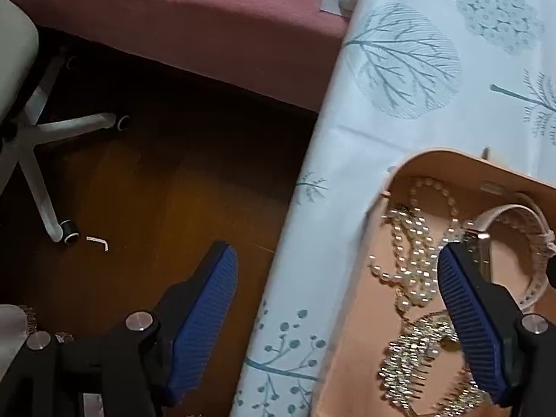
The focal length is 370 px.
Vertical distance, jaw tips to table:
84 mm.
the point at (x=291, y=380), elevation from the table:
0 mm.
